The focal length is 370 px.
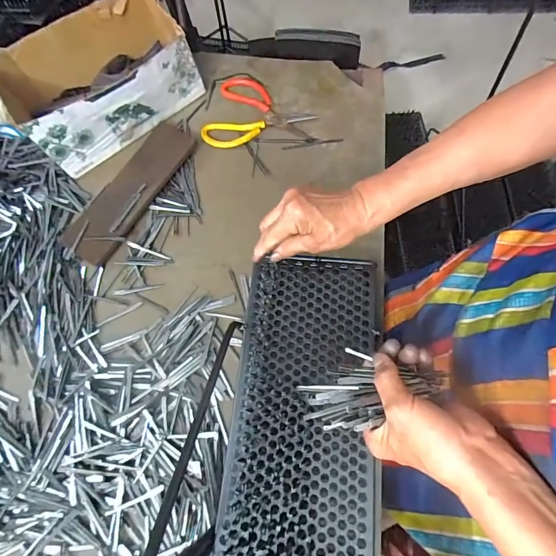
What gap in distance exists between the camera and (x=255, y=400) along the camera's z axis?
0.385 meters

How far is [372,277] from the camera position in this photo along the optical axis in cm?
42.9

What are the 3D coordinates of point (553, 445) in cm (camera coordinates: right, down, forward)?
(18.9, 11.4, 25.6)

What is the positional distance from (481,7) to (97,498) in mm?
1800

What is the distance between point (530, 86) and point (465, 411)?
0.930ft

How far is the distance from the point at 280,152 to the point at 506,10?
1.344 m

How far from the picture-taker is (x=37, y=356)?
0.492 m

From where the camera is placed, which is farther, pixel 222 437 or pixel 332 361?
pixel 222 437

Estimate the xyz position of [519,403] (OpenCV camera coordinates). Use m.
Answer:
(0.189, 0.098, 0.292)

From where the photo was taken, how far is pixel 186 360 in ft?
1.555

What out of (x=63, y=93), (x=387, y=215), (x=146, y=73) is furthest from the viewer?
(x=63, y=93)

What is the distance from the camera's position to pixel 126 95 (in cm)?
55.4

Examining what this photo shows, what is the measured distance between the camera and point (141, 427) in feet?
1.474

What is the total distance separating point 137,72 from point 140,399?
45.9 cm

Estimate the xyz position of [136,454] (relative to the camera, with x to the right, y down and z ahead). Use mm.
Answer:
(-163, 204, 431)

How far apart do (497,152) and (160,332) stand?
0.434m

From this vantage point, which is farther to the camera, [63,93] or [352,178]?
[63,93]

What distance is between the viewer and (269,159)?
0.588m

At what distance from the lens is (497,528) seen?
0.811 feet

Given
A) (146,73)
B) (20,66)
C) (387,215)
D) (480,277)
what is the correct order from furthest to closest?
(20,66), (146,73), (480,277), (387,215)

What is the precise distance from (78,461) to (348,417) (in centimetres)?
32.3

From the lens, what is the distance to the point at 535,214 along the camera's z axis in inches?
15.92

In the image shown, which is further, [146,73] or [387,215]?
[146,73]
